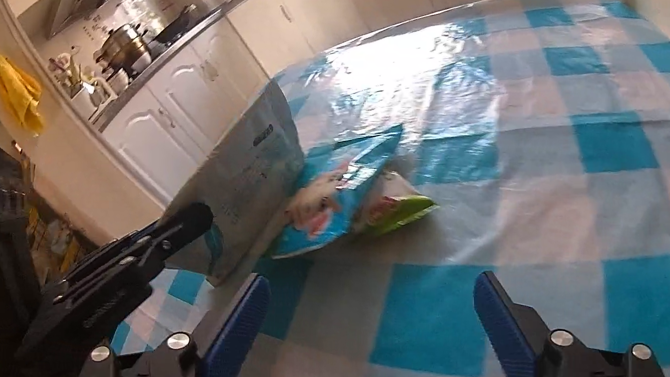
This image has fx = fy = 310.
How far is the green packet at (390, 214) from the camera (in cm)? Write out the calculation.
Physical size ≈ 3.7 cm
Edges: (374, 235), (412, 186)
Apparent size = √((412 - 374)² + (235 - 186)²) = 62 px
Distance from the camera = focal length × physical size / apparent size = 310 × 3.7 / 62 = 18.5 cm
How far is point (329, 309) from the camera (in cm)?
16.5
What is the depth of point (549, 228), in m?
0.14
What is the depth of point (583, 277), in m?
0.12
